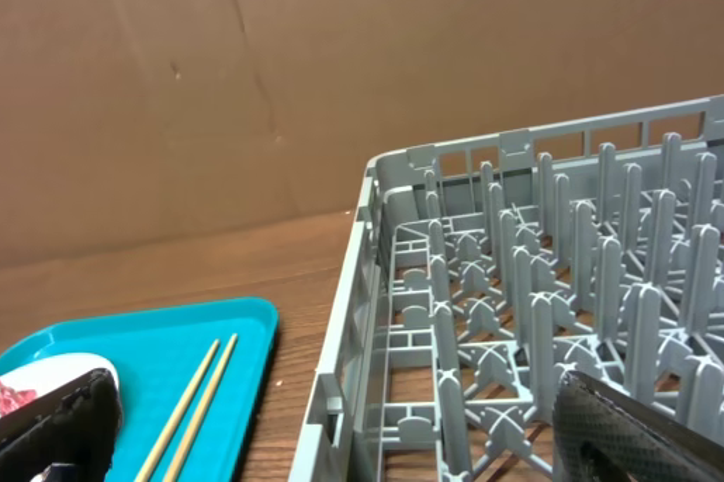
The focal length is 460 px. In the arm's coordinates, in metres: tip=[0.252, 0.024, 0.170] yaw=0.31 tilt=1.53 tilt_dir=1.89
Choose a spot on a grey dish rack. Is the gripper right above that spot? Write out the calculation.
Grey dish rack: at (668, 276)
Where the gripper would land: below the image
Error right in the image ≈ 0.217 m
Error up in the image ≈ 0.219 m
Image right, in the arm's axes = (cos(yaw), sin(yaw)) = (cos(0.31), sin(0.31)) = (0.952, 0.305)
Image up, in the arm's axes = (-sin(yaw), cos(yaw)) = (-0.305, 0.952)
Move = error right × image right + error up × image up = 0.217 × (0.952, 0.305) + 0.219 × (-0.305, 0.952) = (0.140, 0.275) m
Goal = tip + move = (0.252, 0.024) + (0.140, 0.275) = (0.392, 0.299) m
Length of the move = √(0.140² + 0.275²) = 0.309 m
Lined up (within 0.02 m)? 0.309 ≥ 0.02, so no
